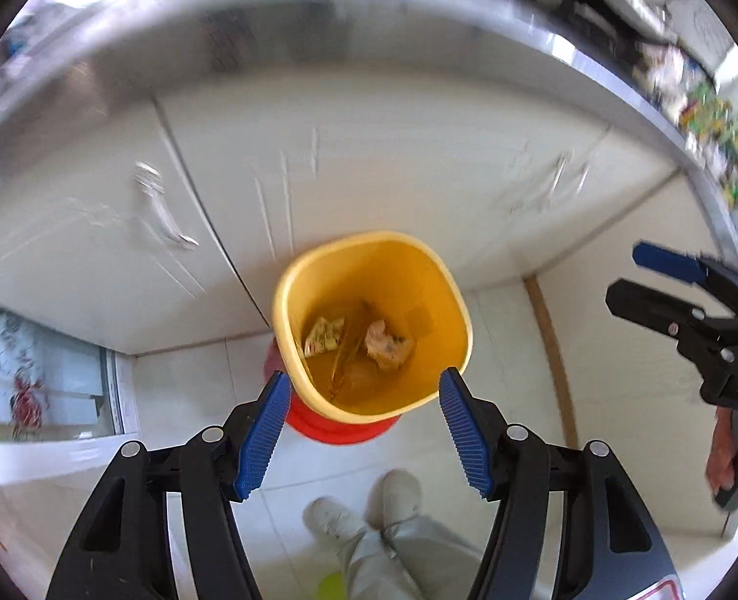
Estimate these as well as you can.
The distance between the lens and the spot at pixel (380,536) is 57 cm.
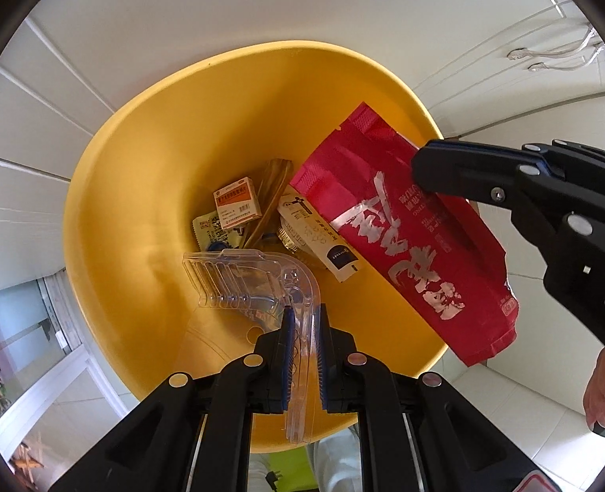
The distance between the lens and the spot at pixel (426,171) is 8 cm.
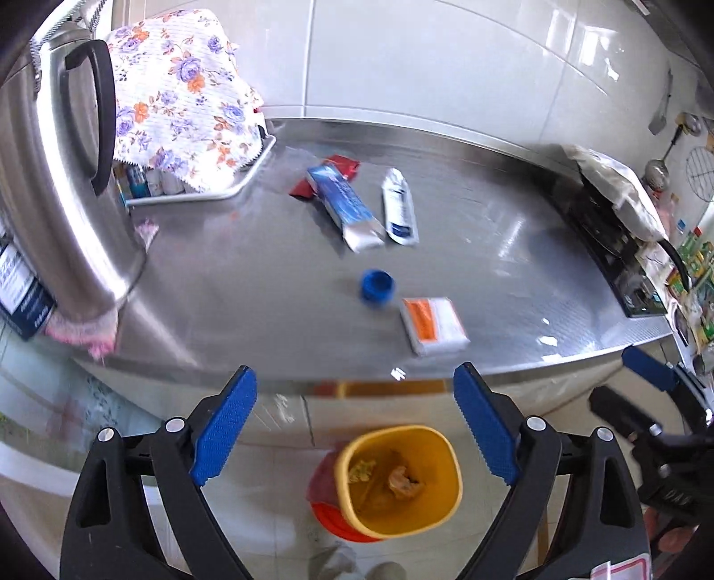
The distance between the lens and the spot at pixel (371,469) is 56 cm.
